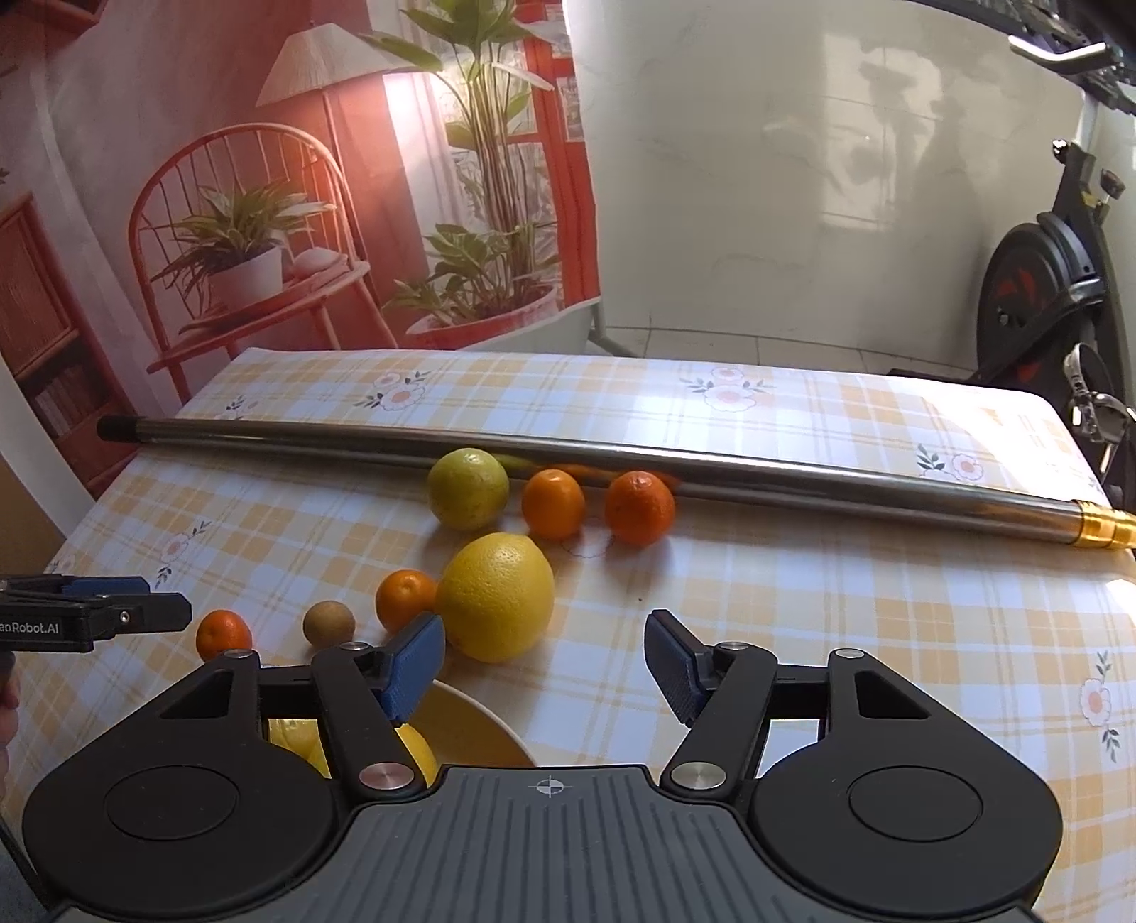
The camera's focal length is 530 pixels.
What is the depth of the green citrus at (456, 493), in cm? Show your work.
Real span ≈ 4.9 cm
Opposite edges: (430, 506), (506, 472)
Span in pixels = √((506 - 430)² + (506 - 472)²) = 83 px
Distance from the camera = focal length · real span / span in pixels = 530 · 4.9 / 83 = 31.3 cm
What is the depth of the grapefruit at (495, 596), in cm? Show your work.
Real span ≈ 5.7 cm
Opposite edges: (471, 542), (522, 655)
Span in pixels = √((522 - 471)² + (655 - 542)²) = 124 px
Distance from the camera = focal length · real span / span in pixels = 530 · 5.7 / 124 = 24.4 cm
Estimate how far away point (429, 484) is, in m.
0.31
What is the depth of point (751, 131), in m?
0.94
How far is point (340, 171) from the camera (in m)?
0.76
